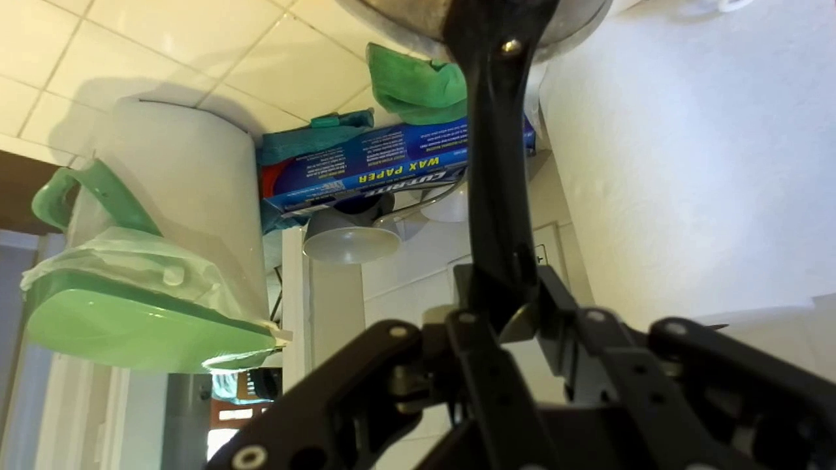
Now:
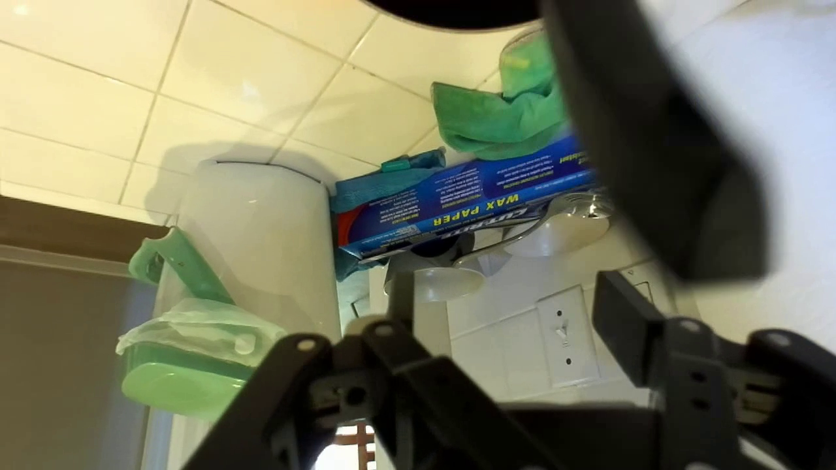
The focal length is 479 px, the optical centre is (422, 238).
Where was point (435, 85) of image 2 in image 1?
[371, 45]
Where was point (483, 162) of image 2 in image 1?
[408, 126]
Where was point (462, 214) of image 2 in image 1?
[387, 173]
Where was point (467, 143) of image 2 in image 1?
[397, 104]
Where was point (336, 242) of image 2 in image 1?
[261, 193]
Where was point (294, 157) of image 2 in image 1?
[223, 104]
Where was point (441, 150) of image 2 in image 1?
[370, 111]
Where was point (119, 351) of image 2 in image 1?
[24, 286]
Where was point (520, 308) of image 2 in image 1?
[431, 270]
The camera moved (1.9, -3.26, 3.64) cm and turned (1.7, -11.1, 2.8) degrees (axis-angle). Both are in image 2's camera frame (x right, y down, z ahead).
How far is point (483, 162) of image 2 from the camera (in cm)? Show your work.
Same point in image 1: (408, 126)
Lens distortion: small
Corrected for the turn = (408, 126) rotated by (-1.7, 11.1, -2.8) degrees = (496, 138)
Shift in y = 138 - 162 = -24 px
Pixels from centre = 138 - 238 = -100 px
Depth = (focal length * move down - pixels from centre * move ahead) / shift = (479 * (-3.26) - (-100) * 3.64) / (-24) = (-1561.54 - (-364)) / (-24) = -1197.54 / (-24) = 49.9 cm
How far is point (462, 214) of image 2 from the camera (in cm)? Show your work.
Same point in image 1: (387, 173)
Lens distortion: small
Corrected for the turn = (387, 173) rotated by (-1.7, 11.1, -2.8) degrees = (477, 187)
Shift in y = 187 - 214 = -27 px
Pixels from centre = 187 - 238 = -51 px
Depth = (focal length * move down - pixels from centre * move ahead) / shift = (479 * (-3.26) - (-51) * 3.64) / (-27) = (-1561.54 - (-185.64)) / (-27) = -1375.9 / (-27) = 51.0 cm
